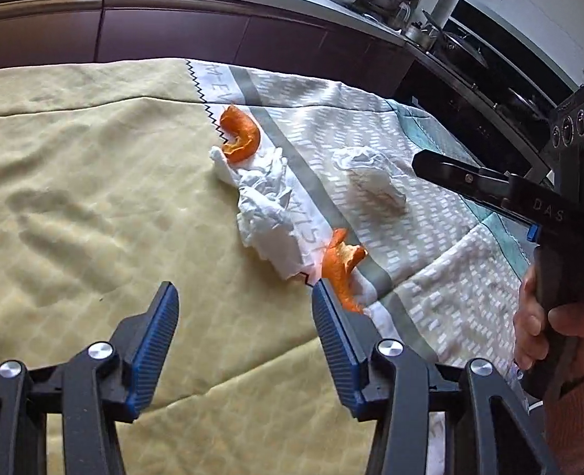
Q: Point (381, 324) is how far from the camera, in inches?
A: It's roughly 8.5 inches from the lens.
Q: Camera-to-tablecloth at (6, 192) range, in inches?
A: Roughly 5.3 inches.
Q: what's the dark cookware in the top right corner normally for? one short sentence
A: It's normally used for cooking food.
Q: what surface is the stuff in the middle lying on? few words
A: cloth-covered surface, yellowish and patterned white
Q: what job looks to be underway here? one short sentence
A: Looks like picking up orange peels and crumpled white tissue-like scraps with grippers.
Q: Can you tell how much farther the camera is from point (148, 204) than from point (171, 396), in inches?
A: 2.3 inches.
